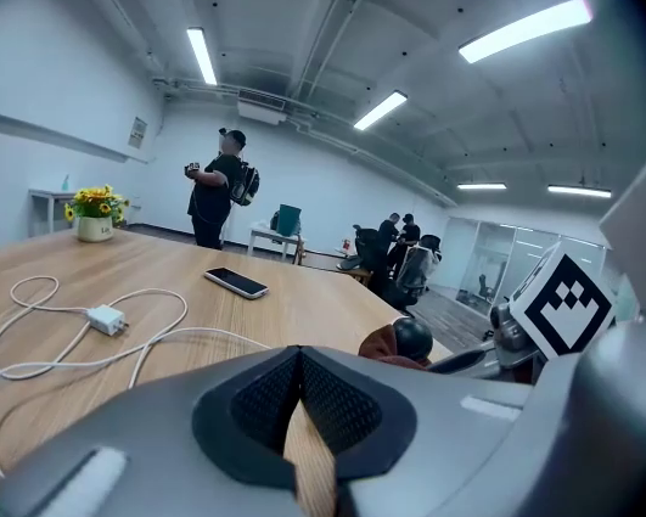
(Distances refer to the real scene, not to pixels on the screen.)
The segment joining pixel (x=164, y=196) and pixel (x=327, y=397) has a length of 4.59 m.
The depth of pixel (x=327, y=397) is 0.08 m.
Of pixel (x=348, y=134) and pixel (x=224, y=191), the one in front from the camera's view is pixel (x=224, y=191).
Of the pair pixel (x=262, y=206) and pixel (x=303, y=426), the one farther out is pixel (x=262, y=206).
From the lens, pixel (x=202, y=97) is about 2.66 m away.
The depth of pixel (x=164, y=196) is 2.93 m.
